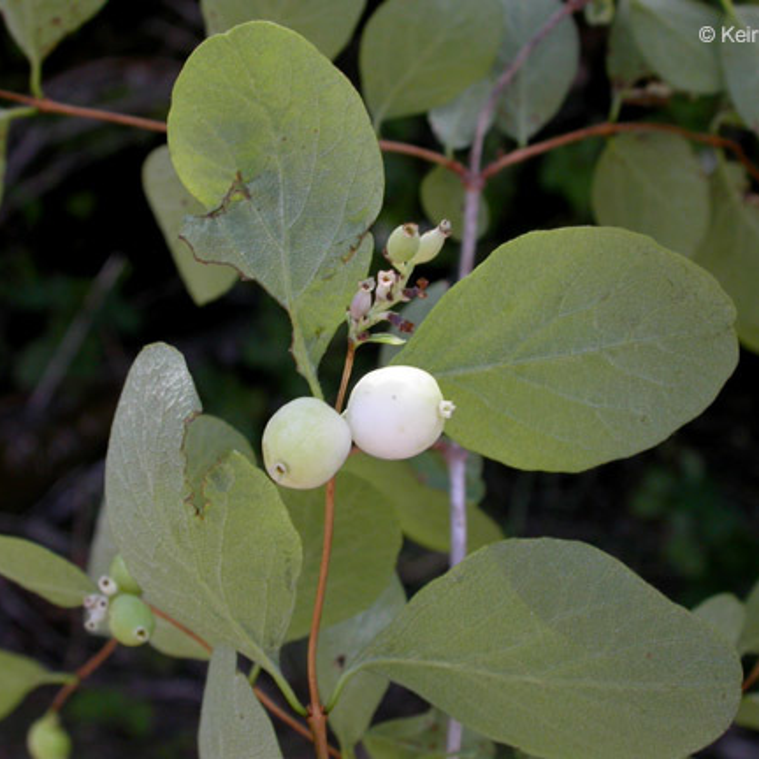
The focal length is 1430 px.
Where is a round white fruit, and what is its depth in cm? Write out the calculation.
Pixel: (396, 412)
Opposite edges: (348, 426), (448, 401)
Size in the image = √((448 - 348)² + (426 - 401)²) = 103 px
Real size ≈ 1.0 cm
Distance = focal length × real size / size in the image = 1430 × 1.0 / 103 = 13.9 cm
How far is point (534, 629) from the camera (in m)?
0.149
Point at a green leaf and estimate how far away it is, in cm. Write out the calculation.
Pixel: (278, 173)
Opposite edges: (236, 28), (320, 394)
Size in the image = √((320 - 236)² + (394 - 28)²) = 376 px
Real size ≈ 3.9 cm
Distance = focal length × real size / size in the image = 1430 × 3.9 / 376 = 14.8 cm
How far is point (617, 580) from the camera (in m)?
0.147
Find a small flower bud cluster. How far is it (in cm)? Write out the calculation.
Pixel: (394, 280)
Opposite edges: (352, 341), (443, 220)
Size in the image = √((443 - 352)² + (341 - 220)²) = 151 px
Real size ≈ 1.6 cm
Distance = focal length × real size / size in the image = 1430 × 1.6 / 151 = 15.2 cm
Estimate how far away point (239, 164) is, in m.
0.150
